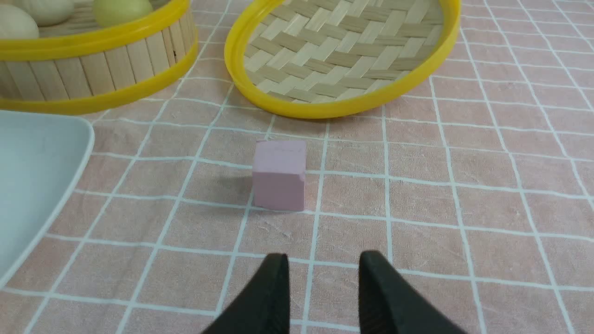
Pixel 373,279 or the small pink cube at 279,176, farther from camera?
small pink cube at 279,176
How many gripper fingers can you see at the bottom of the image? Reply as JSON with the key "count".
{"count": 2}
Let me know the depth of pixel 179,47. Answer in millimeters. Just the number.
402
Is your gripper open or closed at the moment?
Your question is about my gripper, and it is open, with a gap between its two fingers.
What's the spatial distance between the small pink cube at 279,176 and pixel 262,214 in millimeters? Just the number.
35
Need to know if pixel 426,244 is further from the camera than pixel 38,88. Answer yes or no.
No
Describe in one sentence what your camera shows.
A small pinkish block sits on a pale tiled-pattern surface with white grid lines, with yellow-rimmed woven baskets and part of a white dish around it and two dark gripper fingers at the bottom edge.
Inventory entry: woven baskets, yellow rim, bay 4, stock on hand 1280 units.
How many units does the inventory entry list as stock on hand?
The entry lists 1280 units on hand.
